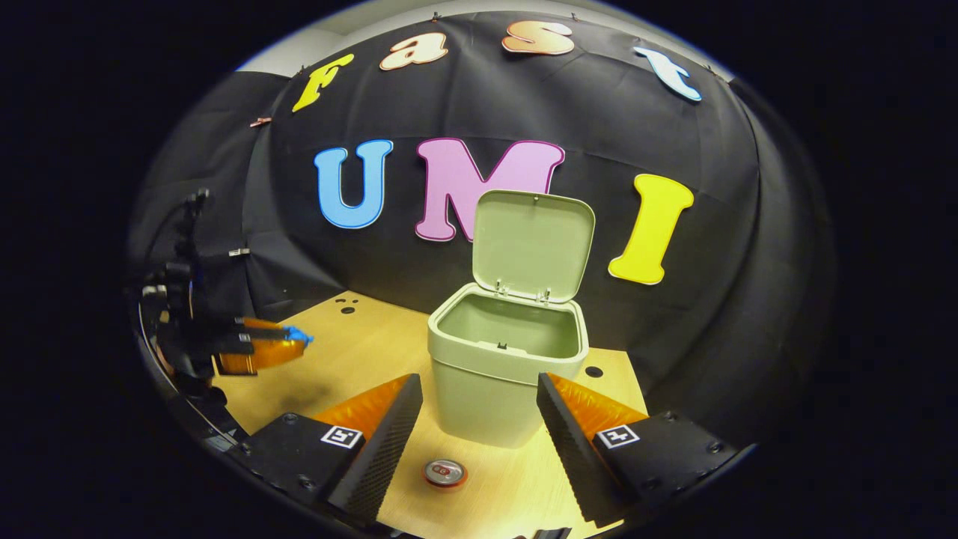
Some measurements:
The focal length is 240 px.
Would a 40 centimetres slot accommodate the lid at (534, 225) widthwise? yes
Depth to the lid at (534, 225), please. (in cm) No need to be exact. 36
